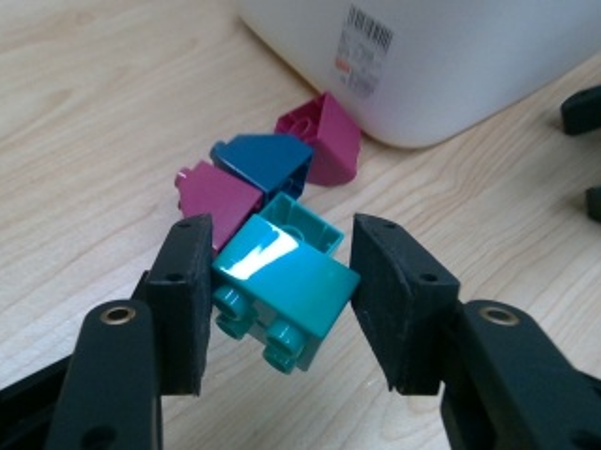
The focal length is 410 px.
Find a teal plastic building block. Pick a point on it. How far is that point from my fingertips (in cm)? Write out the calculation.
Where the fingertips would meet: pixel (277, 252), depth ~ 11.4 cm
Teal plastic building block: pixel (284, 287), depth ~ 8.1 cm
Ahead = object depth - fingertip depth = 8.1 - 11.4 = -3.3 cm
Right of the fingertips ~ -0.1 cm
Down from the fingertips ~ 0.5 cm
Straight-line distance = sqrt(ahead**2 + right**2 + down**2) = sqrt((-3.3)**2 + (-0.1)**2 + 0.5**2) = 3.3 cm
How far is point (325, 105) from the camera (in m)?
0.18
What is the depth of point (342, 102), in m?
0.20
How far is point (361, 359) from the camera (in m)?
0.16
